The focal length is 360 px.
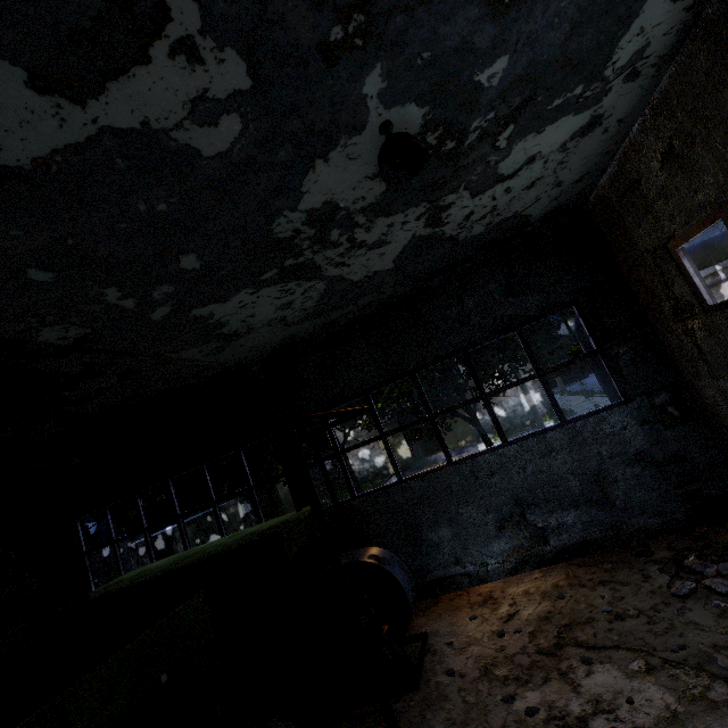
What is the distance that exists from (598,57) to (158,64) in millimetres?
4500

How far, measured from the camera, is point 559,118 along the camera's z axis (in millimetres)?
4805

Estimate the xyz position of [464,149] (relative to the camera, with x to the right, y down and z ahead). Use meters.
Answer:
(1.29, -2.75, 4.67)

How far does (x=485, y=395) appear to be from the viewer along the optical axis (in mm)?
8484

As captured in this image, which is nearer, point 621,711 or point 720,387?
point 621,711

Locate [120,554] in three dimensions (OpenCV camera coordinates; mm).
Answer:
(-7536, 5885, 11242)

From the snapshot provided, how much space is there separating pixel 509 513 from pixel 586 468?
6.26 ft

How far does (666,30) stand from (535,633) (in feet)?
27.6

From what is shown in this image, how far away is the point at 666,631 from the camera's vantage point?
506cm

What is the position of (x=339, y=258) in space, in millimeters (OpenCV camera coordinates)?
(-413, -1777, 6148)

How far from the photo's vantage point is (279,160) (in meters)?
3.71

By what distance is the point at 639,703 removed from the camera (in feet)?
13.9

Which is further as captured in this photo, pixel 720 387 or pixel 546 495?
pixel 546 495

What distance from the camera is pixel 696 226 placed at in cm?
543

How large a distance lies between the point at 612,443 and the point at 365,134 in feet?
25.1

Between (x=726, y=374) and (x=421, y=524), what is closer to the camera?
(x=726, y=374)

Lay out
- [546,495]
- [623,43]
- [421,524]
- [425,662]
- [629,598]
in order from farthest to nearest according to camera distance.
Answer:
[421,524]
[546,495]
[425,662]
[629,598]
[623,43]

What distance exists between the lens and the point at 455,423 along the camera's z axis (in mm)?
30406

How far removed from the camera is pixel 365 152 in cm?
407

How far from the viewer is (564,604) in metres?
6.44

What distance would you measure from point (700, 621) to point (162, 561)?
1058cm

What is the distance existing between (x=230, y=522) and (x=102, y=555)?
5.49m

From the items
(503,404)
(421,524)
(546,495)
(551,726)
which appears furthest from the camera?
(503,404)
